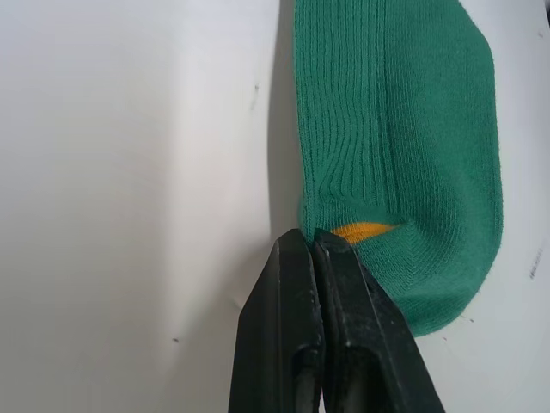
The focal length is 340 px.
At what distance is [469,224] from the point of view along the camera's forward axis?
11.8 cm

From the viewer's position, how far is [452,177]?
0.12m

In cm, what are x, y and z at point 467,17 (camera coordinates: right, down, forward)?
(9.1, -8.9, 15.8)

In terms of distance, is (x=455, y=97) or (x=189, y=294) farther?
(x=455, y=97)

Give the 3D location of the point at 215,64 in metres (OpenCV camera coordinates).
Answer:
(-0.021, -0.049, 0.118)

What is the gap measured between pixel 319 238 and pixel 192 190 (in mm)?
45

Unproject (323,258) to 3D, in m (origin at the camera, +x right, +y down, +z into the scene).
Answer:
(0.011, 0.012, 0.075)

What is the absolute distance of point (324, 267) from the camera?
0.07 meters

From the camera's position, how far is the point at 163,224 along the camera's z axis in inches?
3.96

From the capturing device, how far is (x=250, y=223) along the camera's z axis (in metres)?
0.11

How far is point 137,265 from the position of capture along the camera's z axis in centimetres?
9.6

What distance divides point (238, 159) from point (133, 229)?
0.04m

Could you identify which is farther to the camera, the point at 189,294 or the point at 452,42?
the point at 452,42

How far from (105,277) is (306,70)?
0.300 feet

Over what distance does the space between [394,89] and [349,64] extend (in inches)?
0.81

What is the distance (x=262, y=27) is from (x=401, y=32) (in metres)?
0.06

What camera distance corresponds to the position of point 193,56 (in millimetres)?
116

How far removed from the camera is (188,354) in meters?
0.09

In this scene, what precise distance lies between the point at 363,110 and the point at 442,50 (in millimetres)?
56

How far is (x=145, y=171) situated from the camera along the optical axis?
0.10 m
